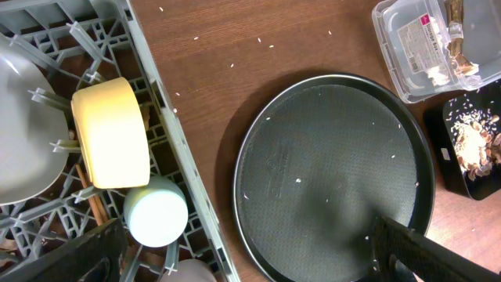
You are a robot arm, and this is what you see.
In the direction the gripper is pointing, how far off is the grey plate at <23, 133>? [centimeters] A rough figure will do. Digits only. 20
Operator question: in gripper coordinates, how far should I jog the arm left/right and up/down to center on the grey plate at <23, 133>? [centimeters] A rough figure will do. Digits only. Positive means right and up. -26, -5
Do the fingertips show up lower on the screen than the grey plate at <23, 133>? yes
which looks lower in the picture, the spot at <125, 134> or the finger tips the finger tips
